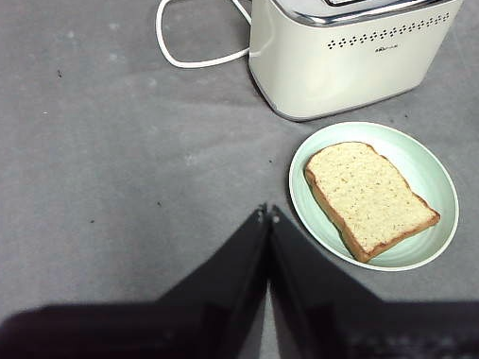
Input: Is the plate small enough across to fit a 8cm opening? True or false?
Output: false
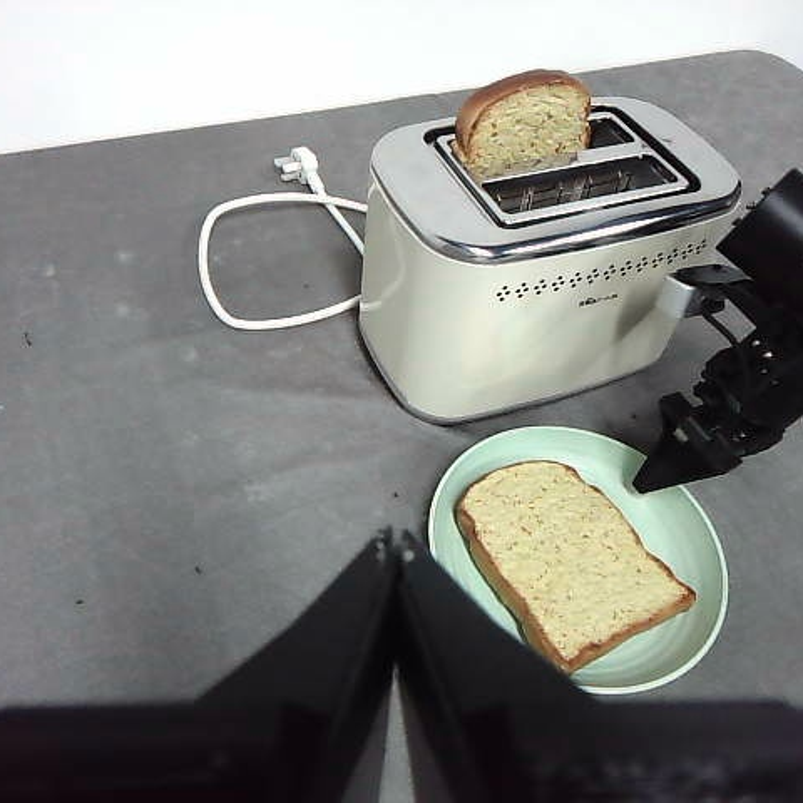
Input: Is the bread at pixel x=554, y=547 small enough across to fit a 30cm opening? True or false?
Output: true
